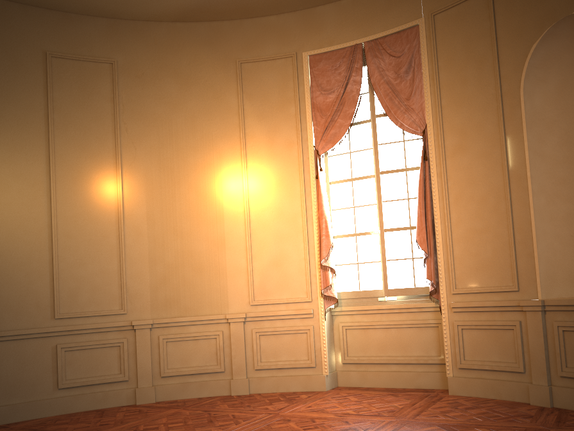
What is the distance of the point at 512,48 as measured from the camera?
197 inches

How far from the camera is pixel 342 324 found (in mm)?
6267

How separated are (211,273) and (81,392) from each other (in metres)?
1.82

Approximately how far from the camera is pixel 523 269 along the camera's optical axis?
4.83 metres

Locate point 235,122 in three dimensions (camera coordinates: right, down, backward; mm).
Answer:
(-581, -1053, -6615)

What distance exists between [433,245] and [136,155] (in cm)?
339

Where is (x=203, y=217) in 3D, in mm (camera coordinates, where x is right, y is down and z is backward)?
(-935, 22, -6480)

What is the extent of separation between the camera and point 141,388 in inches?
238

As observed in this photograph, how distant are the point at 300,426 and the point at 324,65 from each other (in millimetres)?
3853

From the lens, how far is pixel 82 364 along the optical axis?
5.97 metres

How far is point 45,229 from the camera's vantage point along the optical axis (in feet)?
19.7

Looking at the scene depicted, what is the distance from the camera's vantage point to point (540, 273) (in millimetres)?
4696

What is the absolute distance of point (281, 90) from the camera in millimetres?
6568

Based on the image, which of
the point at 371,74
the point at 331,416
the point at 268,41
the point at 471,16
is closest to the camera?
the point at 331,416

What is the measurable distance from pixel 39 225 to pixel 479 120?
177 inches

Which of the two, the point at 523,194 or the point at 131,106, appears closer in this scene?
the point at 523,194

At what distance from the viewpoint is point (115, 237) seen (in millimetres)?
6283

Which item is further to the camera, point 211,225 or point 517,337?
point 211,225

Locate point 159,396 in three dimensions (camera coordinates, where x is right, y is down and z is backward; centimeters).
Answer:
(-138, 195, -612)

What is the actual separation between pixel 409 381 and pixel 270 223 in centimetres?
228

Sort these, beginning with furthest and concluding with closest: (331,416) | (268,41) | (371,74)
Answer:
1. (268,41)
2. (371,74)
3. (331,416)

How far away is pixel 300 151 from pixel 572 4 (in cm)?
300

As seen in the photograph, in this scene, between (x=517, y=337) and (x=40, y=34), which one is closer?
(x=517, y=337)
